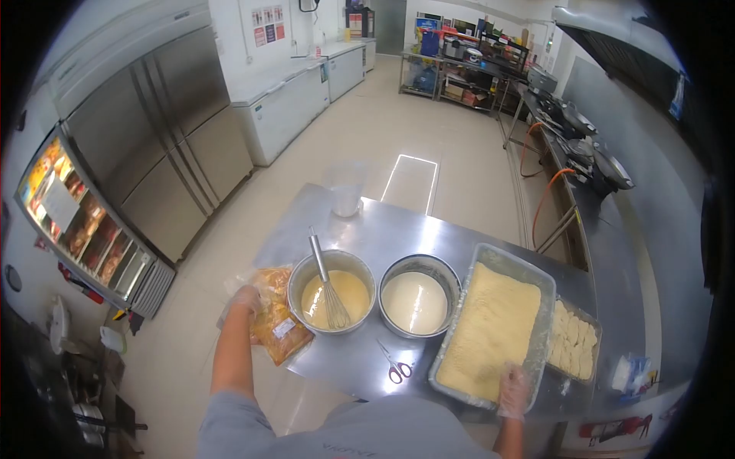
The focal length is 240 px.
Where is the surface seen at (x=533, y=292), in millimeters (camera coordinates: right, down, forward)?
(583, 216, 652)

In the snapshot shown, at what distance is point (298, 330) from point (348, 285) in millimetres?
209

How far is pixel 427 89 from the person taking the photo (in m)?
3.742

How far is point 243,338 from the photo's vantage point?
0.394 meters

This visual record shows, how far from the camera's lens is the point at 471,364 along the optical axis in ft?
1.820

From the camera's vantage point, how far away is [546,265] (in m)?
0.798

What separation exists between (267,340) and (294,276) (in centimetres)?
20.5

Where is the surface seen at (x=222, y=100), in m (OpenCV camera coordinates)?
(-1.178, -1.076, 1.451)

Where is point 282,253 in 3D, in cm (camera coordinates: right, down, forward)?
(-30.7, 8.6, 80.7)

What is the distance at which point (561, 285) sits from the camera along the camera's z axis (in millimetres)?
785

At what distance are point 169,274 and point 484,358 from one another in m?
2.394

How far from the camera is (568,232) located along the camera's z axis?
6.386ft

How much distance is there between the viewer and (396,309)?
688 mm

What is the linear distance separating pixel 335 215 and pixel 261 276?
15.39 inches

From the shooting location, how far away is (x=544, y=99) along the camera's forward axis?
2.215 metres

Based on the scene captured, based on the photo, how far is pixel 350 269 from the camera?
668mm
